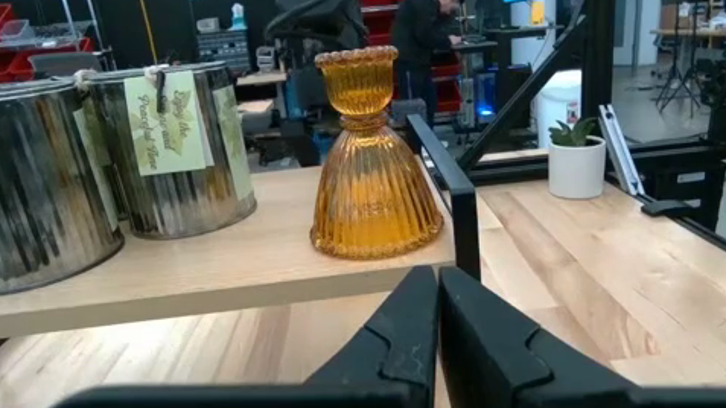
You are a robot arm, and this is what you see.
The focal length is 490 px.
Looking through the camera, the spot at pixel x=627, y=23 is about 362.2 cm away.
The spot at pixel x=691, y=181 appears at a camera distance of 74.6 cm.
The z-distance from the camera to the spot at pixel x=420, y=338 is 7.1 cm.
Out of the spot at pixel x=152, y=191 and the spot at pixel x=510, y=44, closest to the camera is the spot at pixel x=152, y=191.
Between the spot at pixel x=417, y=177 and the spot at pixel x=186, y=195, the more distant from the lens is the spot at pixel x=186, y=195.
